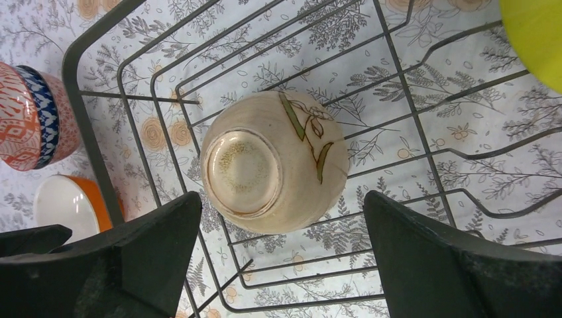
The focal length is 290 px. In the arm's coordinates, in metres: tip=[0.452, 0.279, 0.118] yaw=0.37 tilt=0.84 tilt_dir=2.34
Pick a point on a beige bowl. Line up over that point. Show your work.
Beige bowl: pixel (274, 150)
Where the gripper would land: (301, 186)
Offset right in the picture ≈ -0.015 m
Offset up in the picture ≈ 0.023 m
Picture right, in the arm's axes = (cos(yaw), sin(yaw)) = (cos(0.37), sin(0.37)) = (0.932, 0.362)
Picture up, in the arm's axes = (-sin(yaw), cos(yaw)) = (-0.362, 0.932)
Move = offset right × picture right + offset up × picture up = -0.015 × (0.932, 0.362) + 0.023 × (-0.362, 0.932) = (-0.022, 0.016) m
New position = tip + move = (0.452, 0.279) + (-0.022, 0.016) = (0.430, 0.295) m
Length of the move = √((-0.022)² + 0.016²) = 0.027 m
Lined up before the move (within 0.02 m)? 0.027 ≥ 0.02, so no
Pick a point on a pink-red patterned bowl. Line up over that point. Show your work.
Pink-red patterned bowl: pixel (20, 130)
Where the gripper would land: (301, 186)
Offset right in the picture ≈ -0.318 m
Offset up in the picture ≈ 0.035 m
Picture right, in the arm's axes = (cos(yaw), sin(yaw)) = (cos(0.37), sin(0.37)) = (0.932, 0.362)
Picture up, in the arm's axes = (-sin(yaw), cos(yaw)) = (-0.362, 0.932)
Move = offset right × picture right + offset up × picture up = -0.318 × (0.932, 0.362) + 0.035 × (-0.362, 0.932) = (-0.309, -0.082) m
New position = tip + move = (0.452, 0.279) + (-0.309, -0.082) = (0.143, 0.197) m
Length of the move = √((-0.309)² + (-0.082)²) = 0.320 m
Lined up before the move (within 0.02 m)? 0.320 ≥ 0.02, so no
